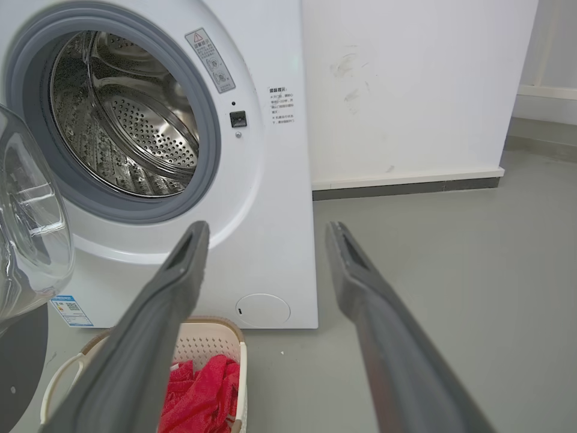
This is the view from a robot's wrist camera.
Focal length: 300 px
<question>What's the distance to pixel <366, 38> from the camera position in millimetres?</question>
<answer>866 mm</answer>
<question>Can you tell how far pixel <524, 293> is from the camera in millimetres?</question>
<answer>726 mm</answer>
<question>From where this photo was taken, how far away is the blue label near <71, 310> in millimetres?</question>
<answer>658 mm</answer>
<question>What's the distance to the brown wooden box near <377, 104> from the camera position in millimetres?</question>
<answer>I can't find the brown wooden box in this picture.</answer>
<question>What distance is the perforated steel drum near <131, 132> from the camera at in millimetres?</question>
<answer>817 mm</answer>
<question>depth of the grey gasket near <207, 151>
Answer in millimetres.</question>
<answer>452 mm</answer>
